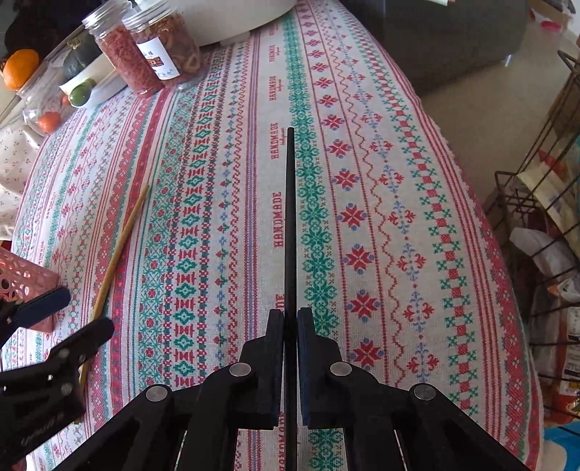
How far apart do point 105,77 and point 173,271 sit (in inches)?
12.36

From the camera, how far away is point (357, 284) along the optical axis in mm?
154

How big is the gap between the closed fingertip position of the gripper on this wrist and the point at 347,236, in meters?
0.065

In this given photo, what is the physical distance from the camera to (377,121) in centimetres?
19.3

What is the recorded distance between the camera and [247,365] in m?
0.079

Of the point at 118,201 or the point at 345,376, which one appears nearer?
the point at 345,376

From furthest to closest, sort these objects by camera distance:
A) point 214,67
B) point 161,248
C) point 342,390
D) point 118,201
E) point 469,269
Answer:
point 214,67, point 118,201, point 161,248, point 469,269, point 342,390

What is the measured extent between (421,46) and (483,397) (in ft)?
1.956

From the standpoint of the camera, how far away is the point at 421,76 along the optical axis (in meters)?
0.476

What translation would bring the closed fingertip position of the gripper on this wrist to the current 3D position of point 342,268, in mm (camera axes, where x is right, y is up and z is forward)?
(29, 22, 30)

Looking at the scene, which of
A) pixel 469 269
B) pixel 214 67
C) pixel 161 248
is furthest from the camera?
pixel 214 67

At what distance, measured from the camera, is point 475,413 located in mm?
106

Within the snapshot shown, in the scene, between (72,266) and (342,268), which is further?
(72,266)

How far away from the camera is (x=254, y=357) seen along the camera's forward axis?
87 mm

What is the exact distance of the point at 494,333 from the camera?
12.1 centimetres

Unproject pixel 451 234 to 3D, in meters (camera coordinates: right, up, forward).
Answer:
(0.102, 0.006, 0.149)

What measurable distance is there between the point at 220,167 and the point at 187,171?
3.2 cm

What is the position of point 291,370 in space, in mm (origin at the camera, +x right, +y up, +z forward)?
(0, -56, 109)

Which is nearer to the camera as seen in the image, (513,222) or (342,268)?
(342,268)

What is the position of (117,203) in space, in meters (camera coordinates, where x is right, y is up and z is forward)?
(-0.169, 0.040, 0.219)

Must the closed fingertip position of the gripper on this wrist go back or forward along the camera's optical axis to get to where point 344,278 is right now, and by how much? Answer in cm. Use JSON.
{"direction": "forward", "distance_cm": 2.8}

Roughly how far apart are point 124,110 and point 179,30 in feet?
0.460

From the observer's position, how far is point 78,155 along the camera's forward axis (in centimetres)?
26.7

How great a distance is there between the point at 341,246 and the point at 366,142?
0.284ft

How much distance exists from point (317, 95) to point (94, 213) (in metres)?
0.250

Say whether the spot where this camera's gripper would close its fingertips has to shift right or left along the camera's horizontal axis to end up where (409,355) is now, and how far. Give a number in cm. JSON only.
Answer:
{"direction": "right", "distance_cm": 6.5}

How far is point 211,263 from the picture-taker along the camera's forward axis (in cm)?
17.8
